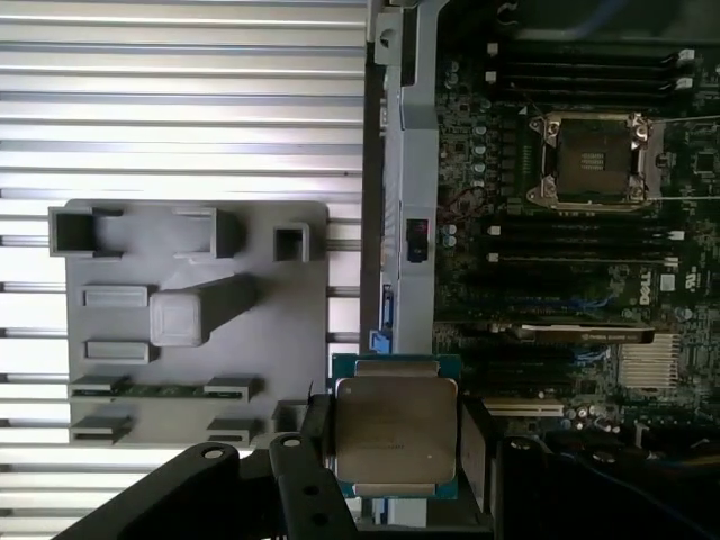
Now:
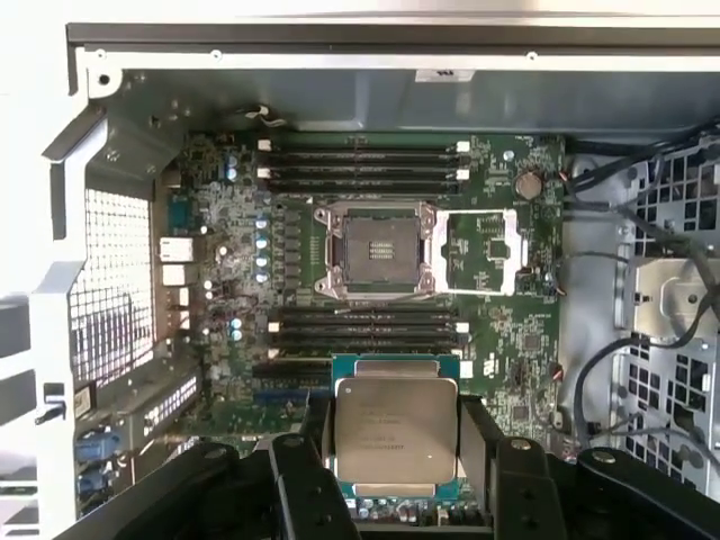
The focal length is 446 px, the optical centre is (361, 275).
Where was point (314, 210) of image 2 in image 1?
[529, 120]
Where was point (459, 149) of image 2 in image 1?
[683, 57]
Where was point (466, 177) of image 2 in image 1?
[689, 85]
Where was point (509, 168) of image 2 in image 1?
[718, 82]
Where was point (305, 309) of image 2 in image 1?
[515, 218]
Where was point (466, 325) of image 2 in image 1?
[681, 233]
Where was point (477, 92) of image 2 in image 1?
out of view
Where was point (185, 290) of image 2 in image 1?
hidden
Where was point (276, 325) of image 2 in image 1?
[497, 228]
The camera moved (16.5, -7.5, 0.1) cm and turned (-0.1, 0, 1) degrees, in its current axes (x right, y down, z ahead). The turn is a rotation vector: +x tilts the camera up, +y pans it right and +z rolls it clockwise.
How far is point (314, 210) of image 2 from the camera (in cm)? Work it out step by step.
Same point in image 1: (529, 120)
Lens distortion: small
With the camera's turn undone = (529, 120) rotated by (0.1, 0, -1) degrees = (526, 116)
Parallax in x = 526 - 314 = 212 px
Pixels from centre = 526 - 361 = 165 px
Depth = (focal length * move right - pixels from centre * move ahead) / parallax = (446 * 16.5 - 165 * 0.1) / 212 = (7359 - 16.5) / 212 = 7342.5 / 212 = 34.6 cm
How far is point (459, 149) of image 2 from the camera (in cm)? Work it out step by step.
Same point in image 1: (683, 57)
Lens distortion: small
With the camera's turn undone = (683, 57) rotated by (0.1, 0, -1) degrees = (679, 50)
Parallax in x = 679 - 459 = 220 px
Pixels from centre = 679 - 361 = 318 px
Depth = (focal length * move right - pixels from centre * move ahead) / parallax = (446 * 16.5 - 318 * 0.1) / 220 = (7359 - 31.8) / 220 = 7327.2 / 220 = 33.3 cm
